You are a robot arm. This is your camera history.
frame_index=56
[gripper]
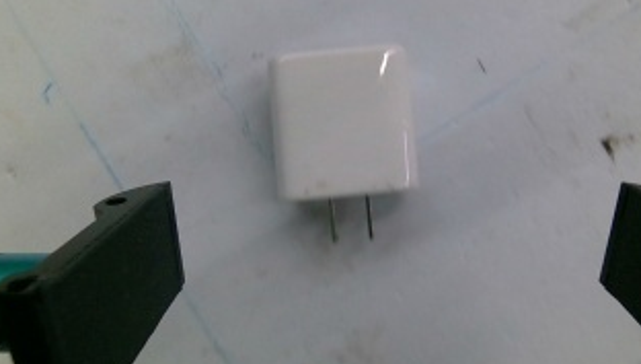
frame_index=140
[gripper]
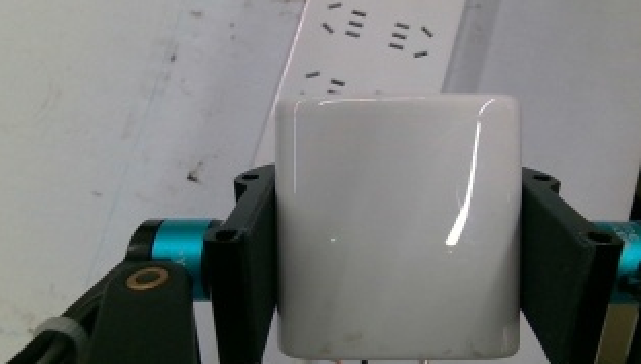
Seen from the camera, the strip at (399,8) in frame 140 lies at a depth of two hundred forty-nine millimetres.
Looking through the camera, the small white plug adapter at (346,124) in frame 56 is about one hundred fifty millimetres away.
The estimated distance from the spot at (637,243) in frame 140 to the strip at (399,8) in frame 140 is two hundred four millimetres.
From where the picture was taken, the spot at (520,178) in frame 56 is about one hundred sixty-six millimetres away.
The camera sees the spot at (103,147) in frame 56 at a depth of one hundred seventy-five millimetres.
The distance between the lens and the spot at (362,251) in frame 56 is one hundred sixty-seven millimetres.
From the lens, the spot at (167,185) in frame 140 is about two hundred seventy-three millimetres away.
